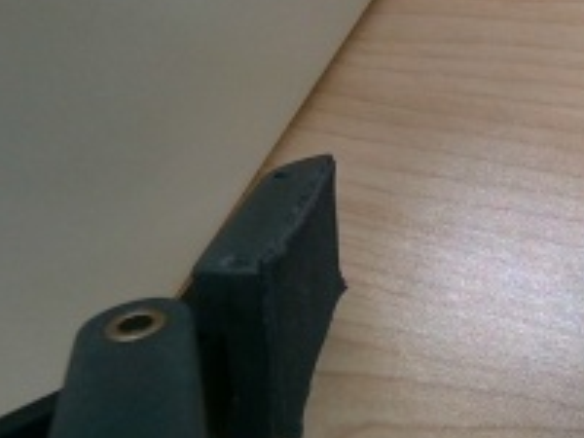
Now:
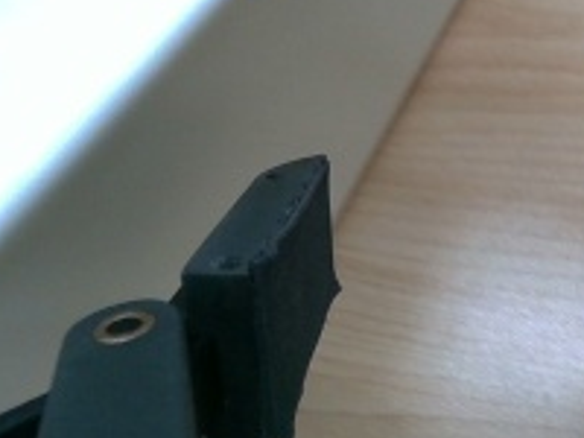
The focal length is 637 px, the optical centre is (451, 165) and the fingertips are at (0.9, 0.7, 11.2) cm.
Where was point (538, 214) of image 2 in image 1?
[528, 141]
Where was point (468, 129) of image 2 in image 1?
[450, 39]
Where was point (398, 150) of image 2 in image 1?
[364, 59]
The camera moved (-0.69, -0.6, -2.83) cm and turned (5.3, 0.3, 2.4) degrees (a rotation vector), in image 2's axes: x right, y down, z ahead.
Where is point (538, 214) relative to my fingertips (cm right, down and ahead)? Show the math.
Match in image 1: (528, 141)
Lens distortion: small
Without the rotation = (528, 141) rotated by (-5.3, -0.3, -2.4) degrees = (525, 197)
Parallax in y = 197 - 214 = -17 px
Pixels from centre = 197 - 165 = 32 px
Depth = (focal length × move down - pixels from centre × move ahead) / parallax = (637 × (-0.6) - 32 × (-2.83)) / (-17) = (-382.2 - (-90.56)) / (-17) = -291.64 / (-17) = 17.2 cm
Right of the camera = (x - centre x) × depth / focal length = (538 - 451) × 17.2 / 637 = 2.3 cm
Down from the camera = (y - centre y) × depth / focal length = (214 - 165) × 17.2 / 637 = 1.3 cm
Offset = (right, down, depth) - fingertips = (2.3, 1.3, 17.2) - (0.9, 0.7, 11.2) = (1.4, 0.6, 6.0) cm
Between the fingers? no
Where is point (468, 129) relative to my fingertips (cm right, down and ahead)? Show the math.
Match in image 1: (450, 39)
Lens distortion: small
Without the rotation = (450, 39) rotated by (-5.3, -0.3, -2.4) degrees = (443, 99)
Parallax in y = 99 - 129 = -30 px
Pixels from centre = 99 - 165 = -66 px
Depth = (focal length × move down - pixels from centre × move ahead) / parallax = (637 × (-0.6) - (-66) × (-2.83)) / (-30) = (-382.2 - 186.78) / (-30) = -568.98 / (-30) = 19.0 cm
Right of the camera = (x - centre x) × depth / focal length = (468 - 451) × 19.0 / 637 = 0.5 cm
Down from the camera = (y - centre y) × depth / focal length = (129 - 165) × 19.0 / 637 = -1.1 cm
Offset = (right, down, depth) - fingertips = (0.5, -1.1, 19.0) - (0.9, 0.7, 11.2) = (-0.4, -1.8, 7.8) cm
Between the fingers? no
